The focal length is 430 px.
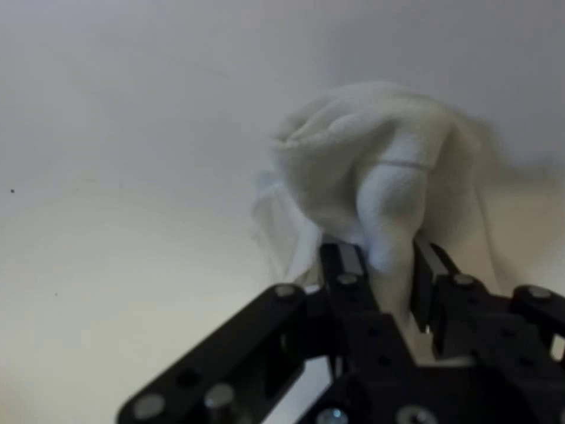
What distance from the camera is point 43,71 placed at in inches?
8.16

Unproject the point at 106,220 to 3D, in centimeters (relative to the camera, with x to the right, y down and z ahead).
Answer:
(-8.9, 0.4, 22.3)

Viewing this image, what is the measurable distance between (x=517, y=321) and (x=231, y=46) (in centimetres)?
14.5

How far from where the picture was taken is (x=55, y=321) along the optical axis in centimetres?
25.6

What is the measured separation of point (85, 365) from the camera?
260 millimetres

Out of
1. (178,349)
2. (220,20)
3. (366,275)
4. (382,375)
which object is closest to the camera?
(382,375)

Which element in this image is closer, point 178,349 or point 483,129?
point 483,129

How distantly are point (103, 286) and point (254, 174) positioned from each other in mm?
110

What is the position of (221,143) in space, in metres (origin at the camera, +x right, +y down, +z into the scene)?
(-0.027, -0.030, 0.193)

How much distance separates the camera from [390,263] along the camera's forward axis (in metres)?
0.148

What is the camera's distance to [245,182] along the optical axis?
195 mm

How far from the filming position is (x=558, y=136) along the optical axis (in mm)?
153

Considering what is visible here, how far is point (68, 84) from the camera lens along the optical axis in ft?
0.675

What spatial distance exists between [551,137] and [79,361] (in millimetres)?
269

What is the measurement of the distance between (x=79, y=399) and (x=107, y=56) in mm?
205

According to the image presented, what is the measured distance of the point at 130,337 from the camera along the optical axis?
24.2 cm

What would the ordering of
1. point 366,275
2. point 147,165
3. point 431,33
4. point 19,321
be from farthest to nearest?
point 19,321
point 147,165
point 431,33
point 366,275

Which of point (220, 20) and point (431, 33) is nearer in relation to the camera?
point (431, 33)

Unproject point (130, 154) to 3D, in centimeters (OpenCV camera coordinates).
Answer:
(-7.1, -2.7, 20.8)

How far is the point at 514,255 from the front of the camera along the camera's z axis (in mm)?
171

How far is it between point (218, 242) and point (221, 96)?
68 millimetres

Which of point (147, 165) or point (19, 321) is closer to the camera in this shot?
point (147, 165)

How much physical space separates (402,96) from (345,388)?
4.32 inches
